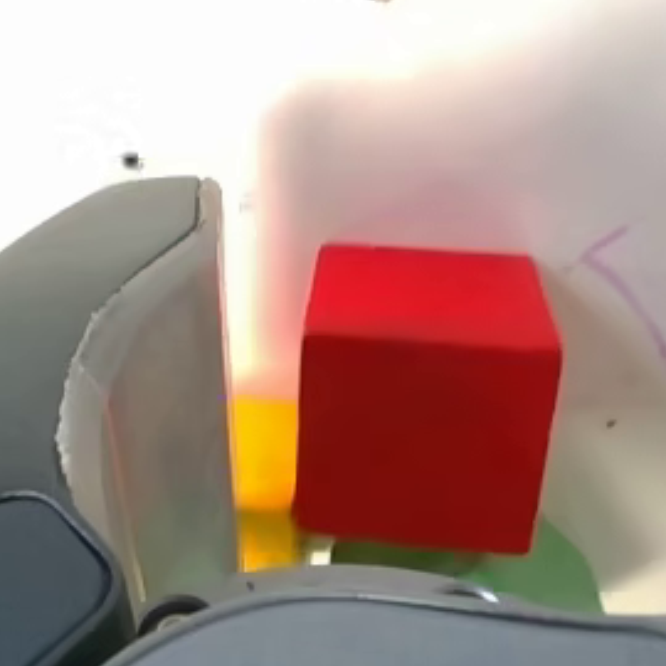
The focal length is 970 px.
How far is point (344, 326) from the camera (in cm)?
15.5
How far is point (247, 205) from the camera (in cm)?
18.9
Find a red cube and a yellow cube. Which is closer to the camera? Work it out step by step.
Red cube: pixel (427, 393), depth ≈ 15.4 cm
Yellow cube: pixel (262, 455), depth ≈ 19.5 cm
Depths: 15.4 < 19.5
Answer: red cube
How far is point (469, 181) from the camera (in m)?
0.178
